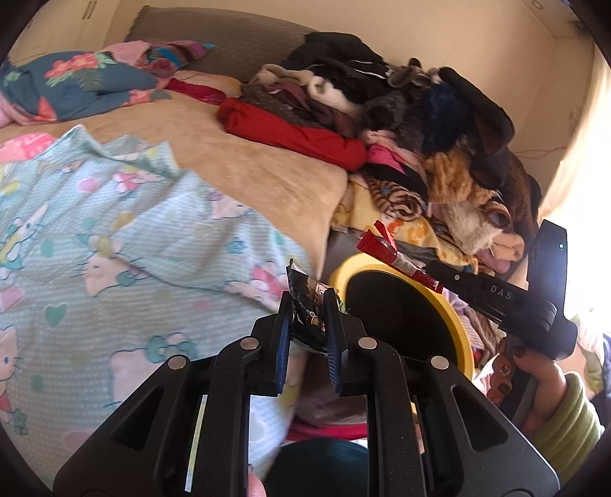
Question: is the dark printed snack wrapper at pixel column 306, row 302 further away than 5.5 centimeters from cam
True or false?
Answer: True

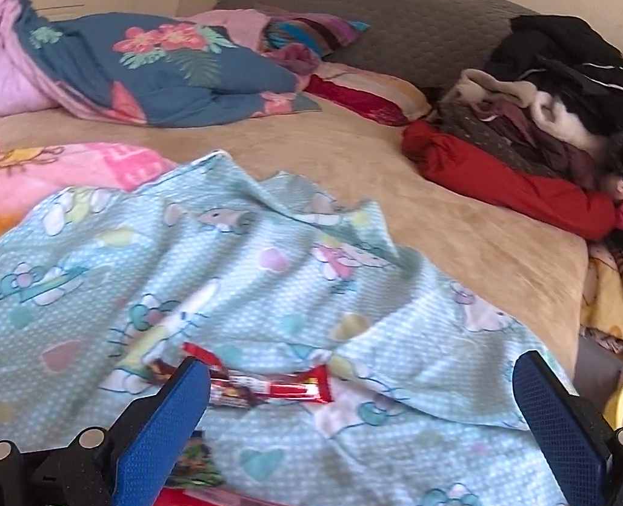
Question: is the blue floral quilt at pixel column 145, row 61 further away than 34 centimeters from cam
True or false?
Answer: True

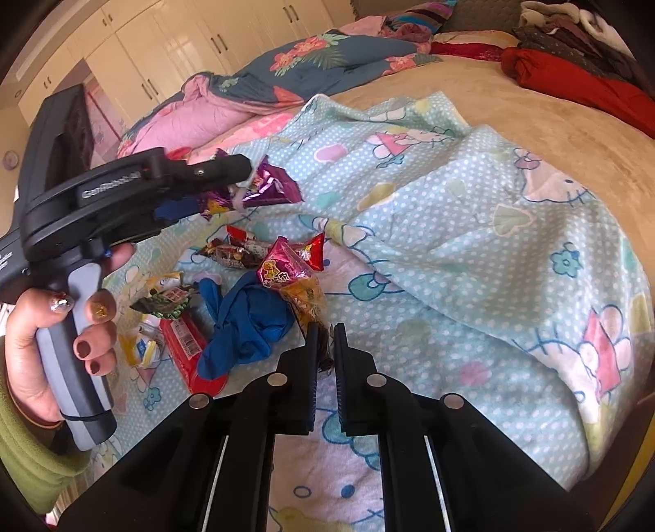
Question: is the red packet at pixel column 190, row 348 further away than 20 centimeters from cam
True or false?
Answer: False

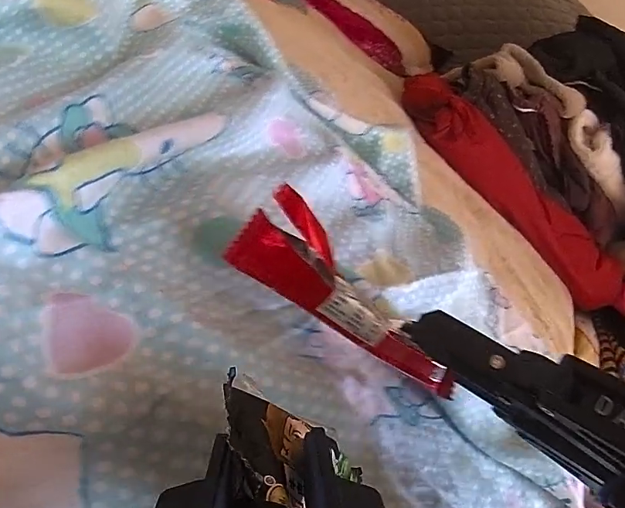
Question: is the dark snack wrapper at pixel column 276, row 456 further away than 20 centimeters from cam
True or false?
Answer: False

